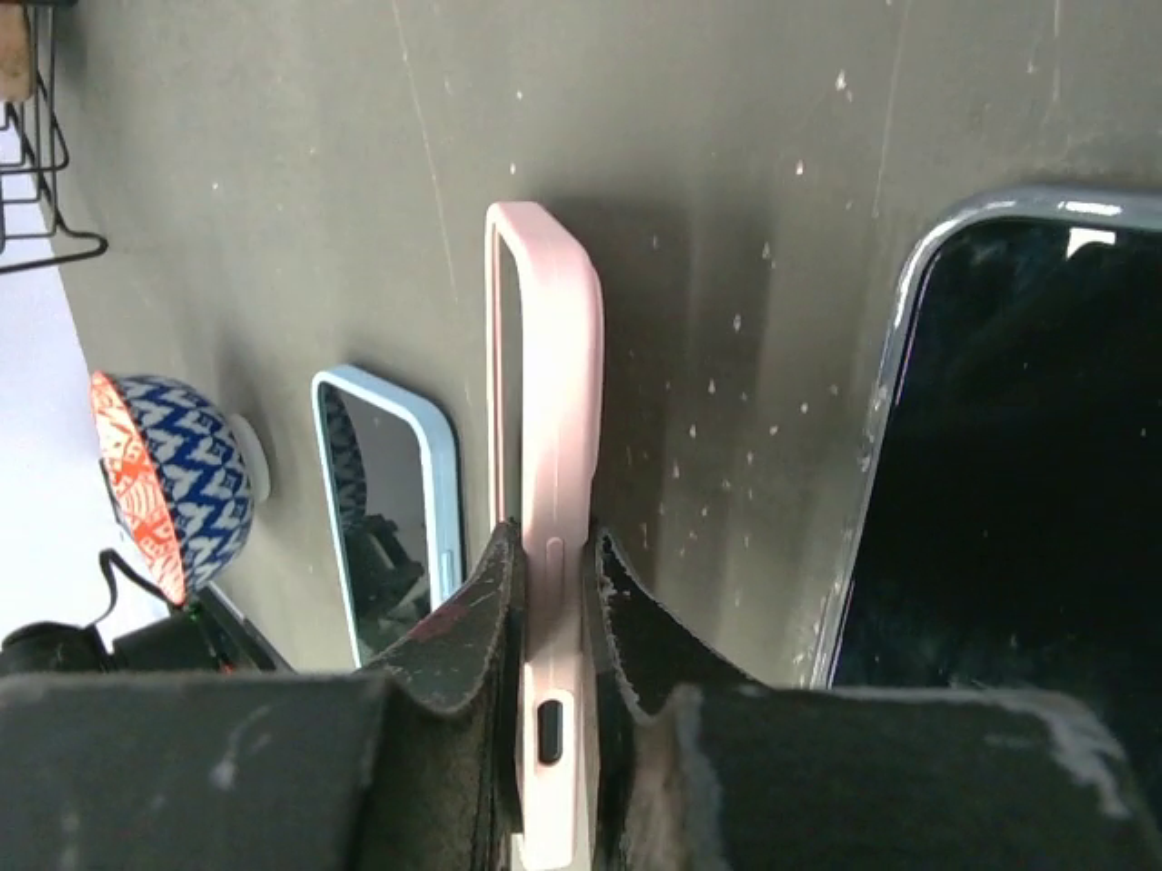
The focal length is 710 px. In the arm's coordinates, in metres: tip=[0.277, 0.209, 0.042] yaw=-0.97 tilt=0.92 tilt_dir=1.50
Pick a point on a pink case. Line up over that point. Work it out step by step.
Pink case: pixel (563, 331)
Spot straight below the gripper: (656, 495)
Gap right in the picture ≈ 0.019 m (as if seen from straight overhead; perspective puts the point's pixel left of the landing spot)
Gap up in the picture ≈ 0.049 m
Picture right, in the arm's axes = (cos(yaw), sin(yaw)) = (cos(-0.97), sin(-0.97)) = (0.565, -0.825)
Picture up, in the arm's axes = (-sin(yaw), cos(yaw)) = (0.825, 0.565)
Move = gap right × picture right + gap up × picture up = 0.019 × (0.565, -0.825) + 0.049 × (0.825, 0.565) = (0.051, 0.012) m
New position = tip + move = (0.277, 0.209) + (0.051, 0.012) = (0.328, 0.221) m
Distance to move = √(0.051² + 0.012²) = 0.052 m
Lined up to begin with (within 0.02 m)? 0.052 ≥ 0.02, so no
